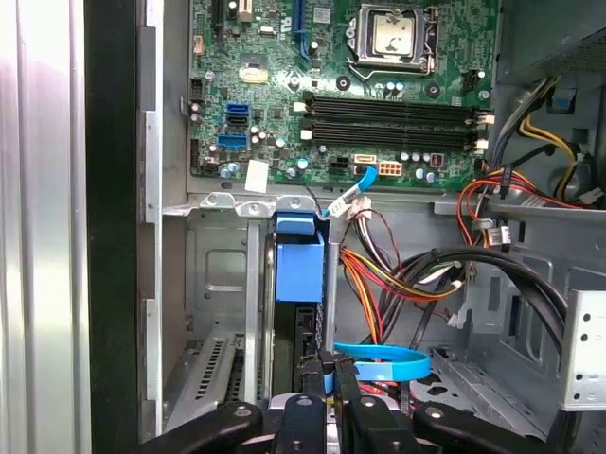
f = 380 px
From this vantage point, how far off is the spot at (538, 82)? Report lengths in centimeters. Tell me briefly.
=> The camera is separated from the spot at (538, 82) by 30.8 centimeters.
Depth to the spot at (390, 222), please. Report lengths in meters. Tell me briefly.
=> The camera sees the spot at (390, 222) at a depth of 0.327 meters.
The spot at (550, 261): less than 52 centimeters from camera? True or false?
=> true
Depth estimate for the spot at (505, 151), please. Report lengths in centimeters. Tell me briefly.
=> In camera coordinates, the spot at (505, 151) has a depth of 32.8 centimeters.
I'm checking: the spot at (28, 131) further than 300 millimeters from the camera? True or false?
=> false
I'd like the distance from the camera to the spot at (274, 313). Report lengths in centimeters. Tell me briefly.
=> The distance from the camera to the spot at (274, 313) is 17.6 centimeters.
